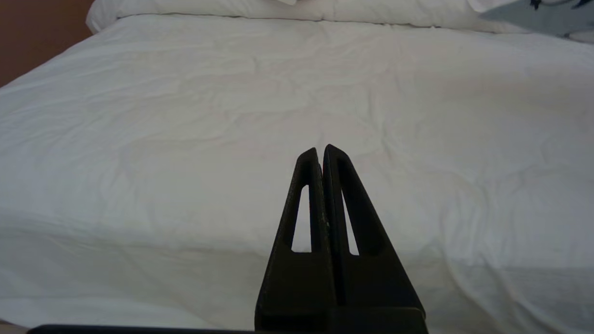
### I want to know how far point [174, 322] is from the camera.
20.3 in

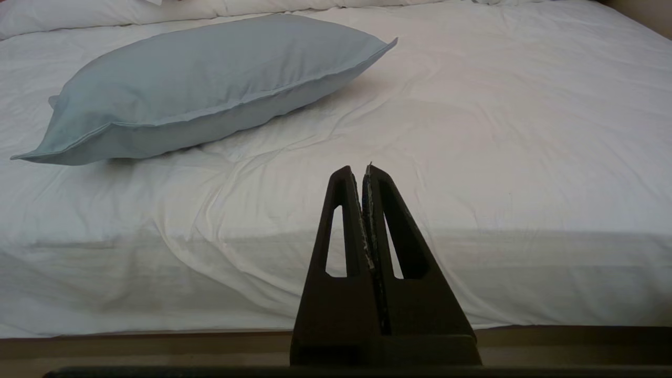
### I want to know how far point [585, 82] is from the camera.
26.9 in

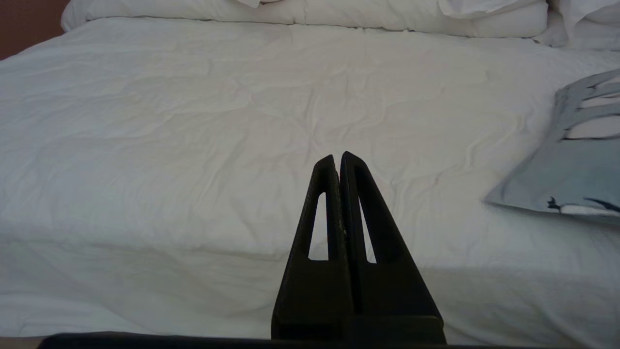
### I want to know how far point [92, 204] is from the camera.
18.1 in

